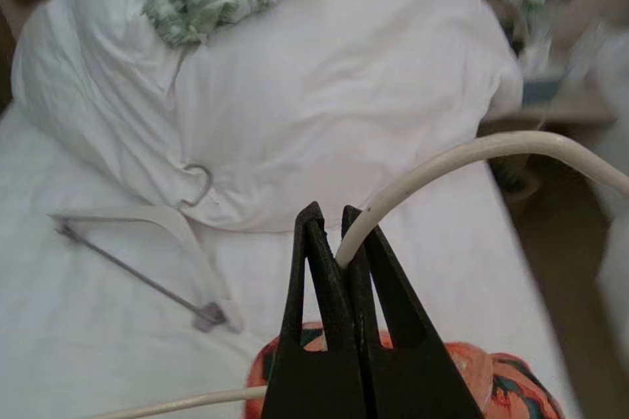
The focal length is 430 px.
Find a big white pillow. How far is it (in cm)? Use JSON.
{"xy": [344, 85], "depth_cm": 73.5}
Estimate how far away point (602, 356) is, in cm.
124.7
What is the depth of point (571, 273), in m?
1.433
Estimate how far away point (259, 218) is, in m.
0.799
